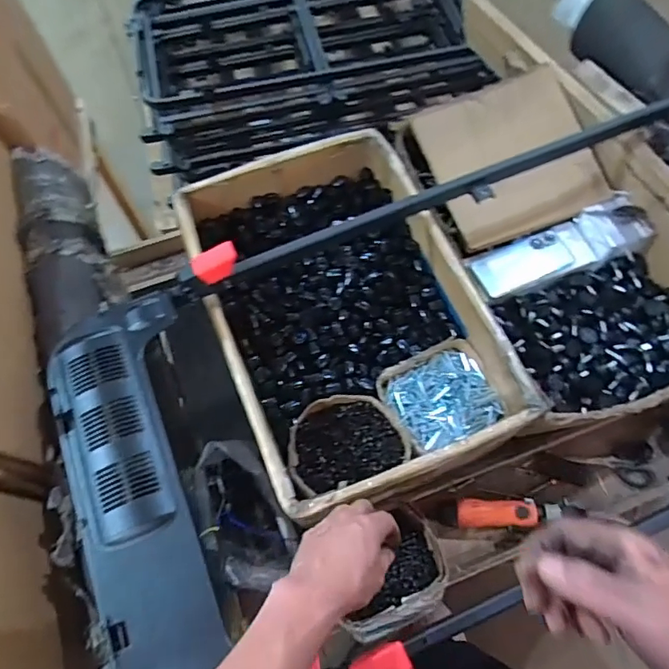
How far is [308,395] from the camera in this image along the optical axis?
77.8cm

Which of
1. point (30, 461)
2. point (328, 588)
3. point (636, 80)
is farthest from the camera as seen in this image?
point (636, 80)

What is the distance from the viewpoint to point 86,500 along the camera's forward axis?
0.554 metres

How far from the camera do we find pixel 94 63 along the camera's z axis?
203.4cm

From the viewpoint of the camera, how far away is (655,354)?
795 millimetres

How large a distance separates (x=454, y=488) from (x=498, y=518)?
84 mm

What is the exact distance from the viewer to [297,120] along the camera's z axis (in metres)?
1.732

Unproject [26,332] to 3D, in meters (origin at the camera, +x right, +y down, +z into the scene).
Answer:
(-0.426, -0.002, 0.708)

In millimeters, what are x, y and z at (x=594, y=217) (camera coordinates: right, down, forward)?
(424, -191, 849)

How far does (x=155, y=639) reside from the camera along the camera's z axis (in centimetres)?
49.8

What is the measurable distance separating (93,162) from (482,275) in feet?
2.921

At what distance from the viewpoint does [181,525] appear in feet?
1.766

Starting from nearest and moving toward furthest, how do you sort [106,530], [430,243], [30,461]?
[106,530], [30,461], [430,243]

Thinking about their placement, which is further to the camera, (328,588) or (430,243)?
(430,243)

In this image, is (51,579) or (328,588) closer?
(328,588)

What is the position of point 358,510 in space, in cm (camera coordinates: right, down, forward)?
(2.6, 19.0, 55.2)

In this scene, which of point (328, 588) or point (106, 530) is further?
point (106, 530)

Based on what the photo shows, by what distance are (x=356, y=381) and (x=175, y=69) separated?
61.40 inches

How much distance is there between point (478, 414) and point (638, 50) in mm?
719

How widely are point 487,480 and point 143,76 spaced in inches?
53.99

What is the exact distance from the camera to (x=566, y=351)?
817mm

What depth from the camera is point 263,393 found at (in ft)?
2.600

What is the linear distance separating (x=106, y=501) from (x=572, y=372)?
67.4 cm
